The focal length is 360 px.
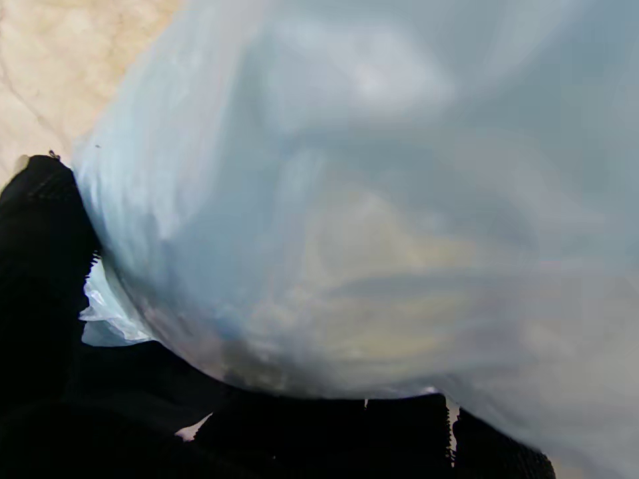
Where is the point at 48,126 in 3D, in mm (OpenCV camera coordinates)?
(-132, -55, 178)

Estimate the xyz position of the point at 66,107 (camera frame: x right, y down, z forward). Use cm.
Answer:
(-11.2, -5.8, 16.1)

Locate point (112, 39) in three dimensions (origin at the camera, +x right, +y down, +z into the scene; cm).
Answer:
(-7.0, -6.8, 12.4)

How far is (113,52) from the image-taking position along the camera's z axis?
5.05 inches

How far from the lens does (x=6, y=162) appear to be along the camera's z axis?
22.2 cm

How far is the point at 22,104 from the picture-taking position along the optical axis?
0.17 m

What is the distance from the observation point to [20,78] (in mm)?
153

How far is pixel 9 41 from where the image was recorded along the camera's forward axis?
0.14 m

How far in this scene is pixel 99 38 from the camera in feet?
0.41

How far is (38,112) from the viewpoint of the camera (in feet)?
0.56

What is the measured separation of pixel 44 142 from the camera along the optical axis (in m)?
0.19

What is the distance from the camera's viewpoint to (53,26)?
126mm
